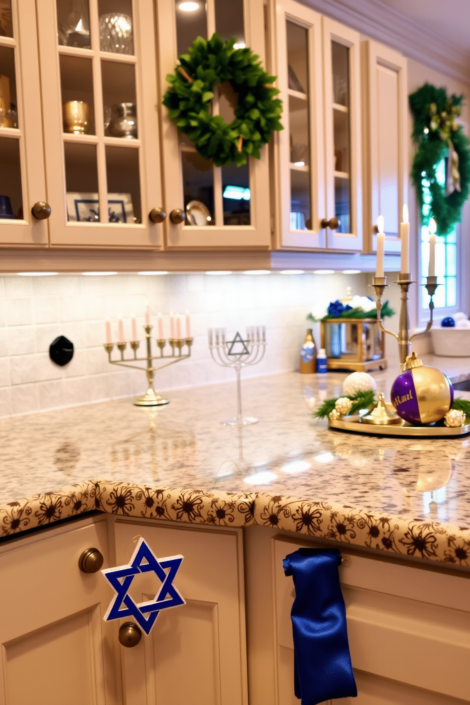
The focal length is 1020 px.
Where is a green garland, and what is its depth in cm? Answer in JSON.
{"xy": [201, 95], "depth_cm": 233.6}
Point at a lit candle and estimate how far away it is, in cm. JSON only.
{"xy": [404, 241], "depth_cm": 203.0}
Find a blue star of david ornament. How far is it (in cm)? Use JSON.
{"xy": [127, 578], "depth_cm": 169.8}
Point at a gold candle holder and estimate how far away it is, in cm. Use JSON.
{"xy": [403, 310], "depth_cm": 212.4}
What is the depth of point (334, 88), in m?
2.780
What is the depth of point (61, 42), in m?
2.164
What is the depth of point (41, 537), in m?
1.735
